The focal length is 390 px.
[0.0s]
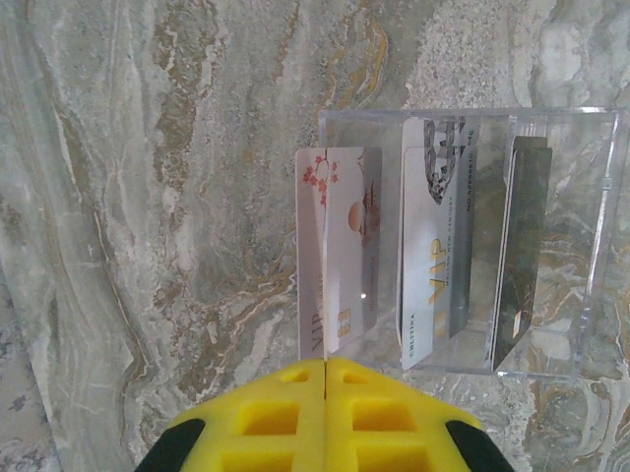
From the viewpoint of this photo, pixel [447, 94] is 18.3 centimetres away.
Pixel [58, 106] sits 26.4 centimetres from the camera.
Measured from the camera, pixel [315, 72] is 20.1 centimetres away.
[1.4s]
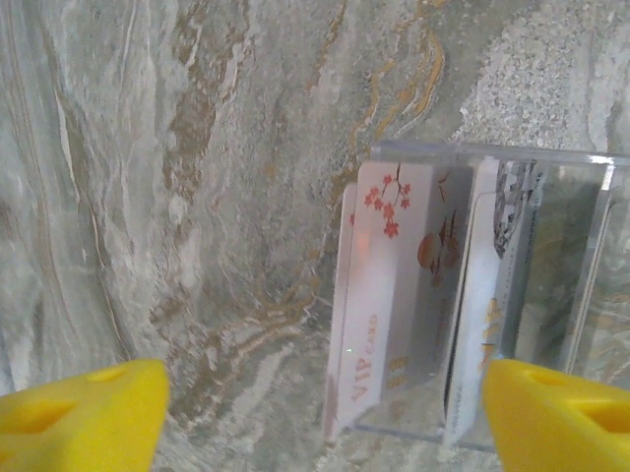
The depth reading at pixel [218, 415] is 24.7 centimetres.
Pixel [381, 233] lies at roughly 11.9 centimetres from the camera.
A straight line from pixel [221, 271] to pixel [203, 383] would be 7.9 centimetres long.
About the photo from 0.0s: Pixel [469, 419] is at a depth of 6.4 centimetres.
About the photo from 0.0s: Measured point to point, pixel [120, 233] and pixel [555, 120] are 27.1 centimetres apart.
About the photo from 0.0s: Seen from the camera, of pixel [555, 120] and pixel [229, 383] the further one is pixel [229, 383].
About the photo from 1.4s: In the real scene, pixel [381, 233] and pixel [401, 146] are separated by 7.1 centimetres, point to point.
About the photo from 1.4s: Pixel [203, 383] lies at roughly 24.6 centimetres from the camera.
